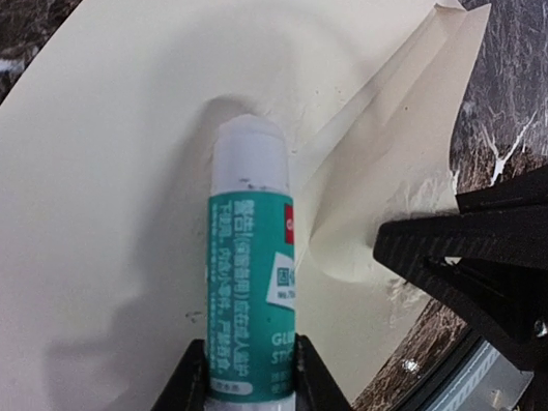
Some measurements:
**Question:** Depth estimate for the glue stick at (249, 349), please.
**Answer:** 0.073 m

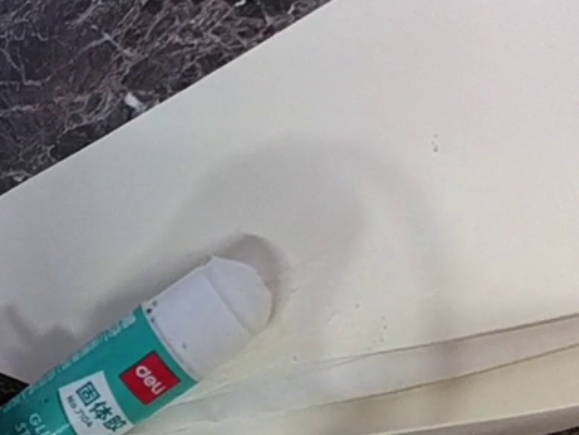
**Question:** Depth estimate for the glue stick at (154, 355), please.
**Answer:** 0.109 m

